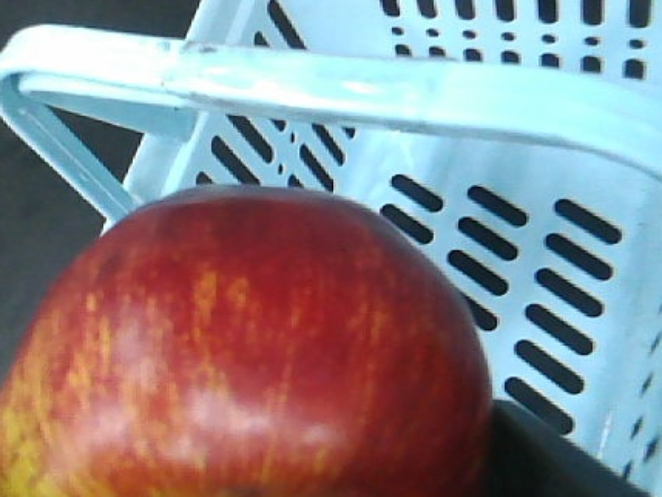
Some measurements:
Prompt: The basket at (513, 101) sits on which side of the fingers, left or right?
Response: It's right for the basket at (513, 101).

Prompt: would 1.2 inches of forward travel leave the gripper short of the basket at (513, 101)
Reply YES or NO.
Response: YES.

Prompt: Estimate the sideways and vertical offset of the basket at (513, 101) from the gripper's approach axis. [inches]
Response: It's 2.1 inches to the right and 1.9 inches up.

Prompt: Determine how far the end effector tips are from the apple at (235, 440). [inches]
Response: 1.3 inches in a straight line.

